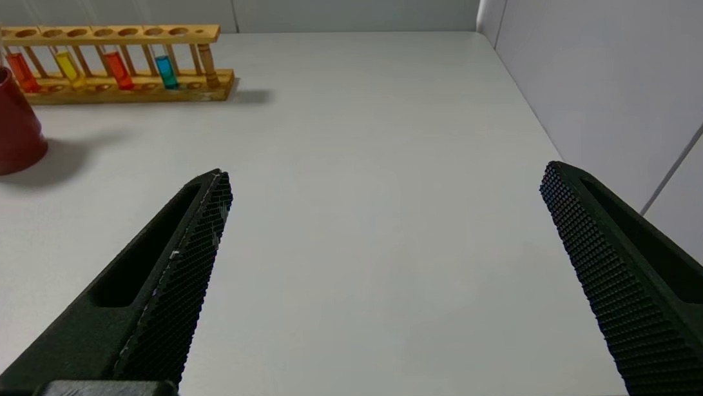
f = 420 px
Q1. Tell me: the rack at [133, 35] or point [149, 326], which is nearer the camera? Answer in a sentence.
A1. Point [149, 326] is the nearer one.

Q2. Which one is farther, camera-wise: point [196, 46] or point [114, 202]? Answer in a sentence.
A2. Point [196, 46] is more distant.

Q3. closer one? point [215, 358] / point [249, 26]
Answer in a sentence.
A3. It's point [215, 358].

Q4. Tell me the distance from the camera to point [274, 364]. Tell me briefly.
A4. 0.296 metres or so.

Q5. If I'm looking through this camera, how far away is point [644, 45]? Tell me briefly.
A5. 0.367 metres.

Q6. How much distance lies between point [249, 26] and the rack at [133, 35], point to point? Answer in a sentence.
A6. It comes to 0.270 metres.

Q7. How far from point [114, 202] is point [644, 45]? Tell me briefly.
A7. Roughly 0.517 metres in a straight line.

